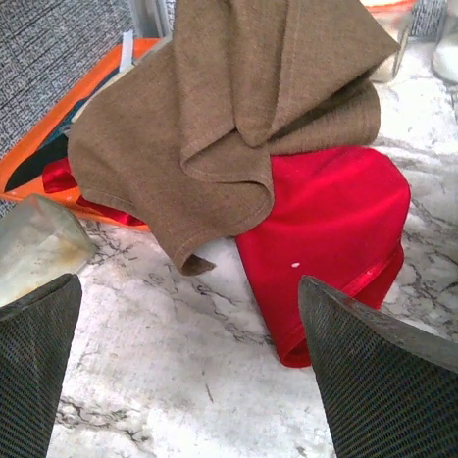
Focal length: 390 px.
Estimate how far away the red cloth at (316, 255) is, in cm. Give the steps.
Physical size ≈ 14.1 cm
Opposite edges: (276, 348), (364, 148)
Size in pixels = √((364 − 276)² + (348 − 148)²) = 219 px
Distance from the camera = focal length × physical size ÷ size in pixels = 390 × 14.1 ÷ 219 = 25.1 cm
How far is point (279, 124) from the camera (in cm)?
25.4
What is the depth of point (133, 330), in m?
0.26
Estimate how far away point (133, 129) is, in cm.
31.4
